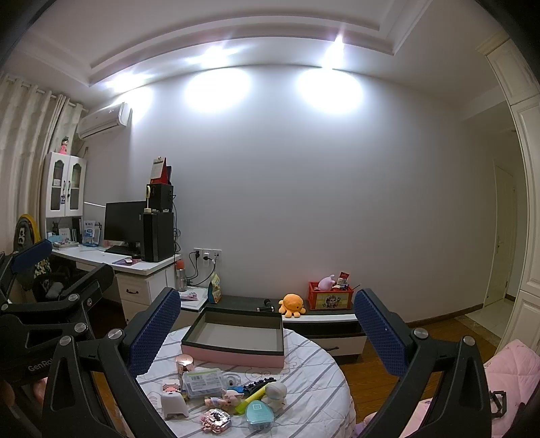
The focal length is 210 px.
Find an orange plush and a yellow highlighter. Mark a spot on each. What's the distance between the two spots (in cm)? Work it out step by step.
Orange plush: pixel (292, 305), depth ~ 135.7 cm
Yellow highlighter: pixel (255, 396), depth ~ 33.3 cm
Difference across the image ~ 25.7 cm
Depth difference = 135.7 - 33.3 = 102.4 cm
Total distance = sqrt(difference across the image**2 + depth difference**2) = sqrt(25.7**2 + 102.4**2) = 105.6 cm
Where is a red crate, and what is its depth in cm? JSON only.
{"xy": [329, 298], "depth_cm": 142.7}
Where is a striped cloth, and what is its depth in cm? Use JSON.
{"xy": [314, 367], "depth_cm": 45.3}
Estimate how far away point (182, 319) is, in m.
1.31
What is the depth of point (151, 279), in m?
1.21
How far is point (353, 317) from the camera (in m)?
1.29
